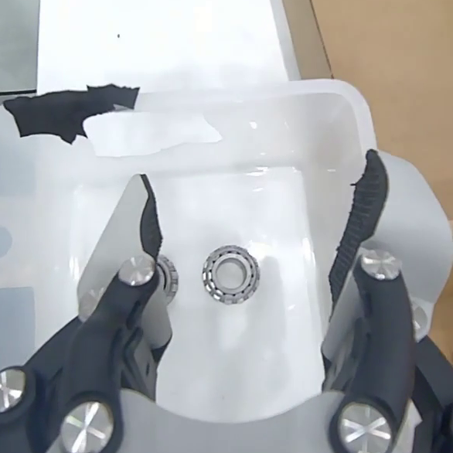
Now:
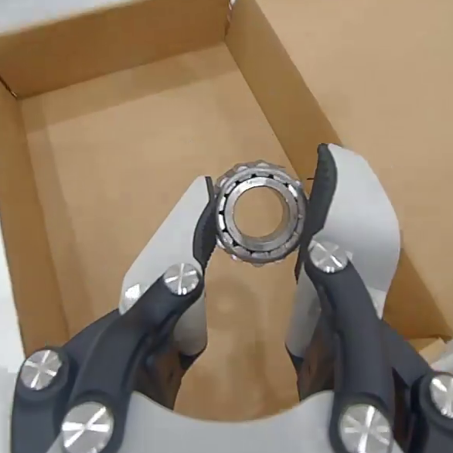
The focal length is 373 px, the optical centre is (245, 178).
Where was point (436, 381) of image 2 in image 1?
on the gripper
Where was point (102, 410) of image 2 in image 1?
on the gripper
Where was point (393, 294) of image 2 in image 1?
out of view
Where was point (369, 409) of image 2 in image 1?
on the gripper
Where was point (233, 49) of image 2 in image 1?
out of view
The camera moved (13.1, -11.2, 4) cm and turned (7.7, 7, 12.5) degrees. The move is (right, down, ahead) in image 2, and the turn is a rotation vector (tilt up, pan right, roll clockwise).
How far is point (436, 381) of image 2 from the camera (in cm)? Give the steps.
Same point in image 1: it moves with the camera, so can't triangulate
Depth by eye ~ 7.0 cm
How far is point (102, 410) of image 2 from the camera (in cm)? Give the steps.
Same point in image 1: it moves with the camera, so can't triangulate
Depth by eye ~ 6.0 cm
